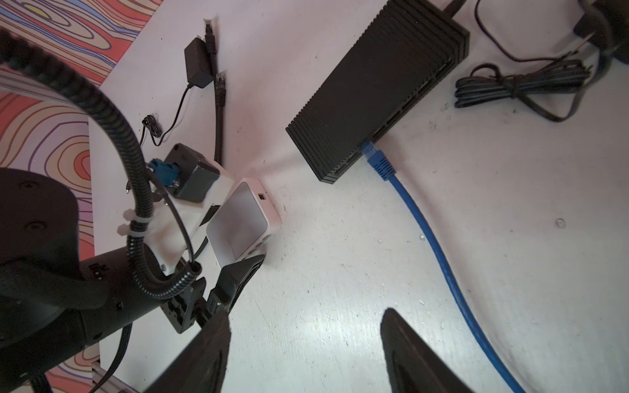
To stack the blue plug on top of the black power adapter, which way across the picture must the blue plug be moved, left or right?
left
For a loop over y counting up from 0 in top-left-origin pixel coordinates, which is reached first, the black ribbed switch or the blue plug?
the black ribbed switch
Which side of the blue plug, right or left as the camera sees it, would you poke so that it slides closer to the black power adapter?
right
Scanning the photo from top to bottom, which of the black ribbed switch or the blue plug would you reach last?
the blue plug
At a constant speed, which of the blue plug or the black power adapter would the camera reach later if heading straight for it?
the black power adapter
Compared with the blue plug, does the black power adapter need the focus ring turned more toward infinity?
yes
